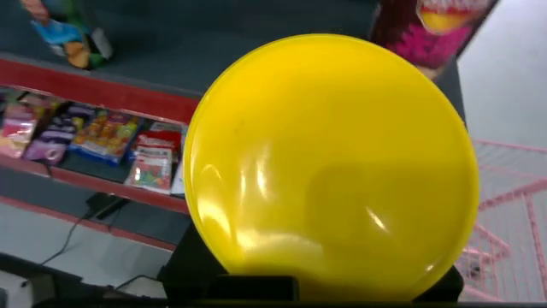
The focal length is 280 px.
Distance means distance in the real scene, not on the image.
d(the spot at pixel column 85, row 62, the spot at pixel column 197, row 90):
15.0 cm.
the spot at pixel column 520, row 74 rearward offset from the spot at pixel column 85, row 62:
136.7 cm.
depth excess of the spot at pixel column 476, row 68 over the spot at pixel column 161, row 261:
62.3 cm.
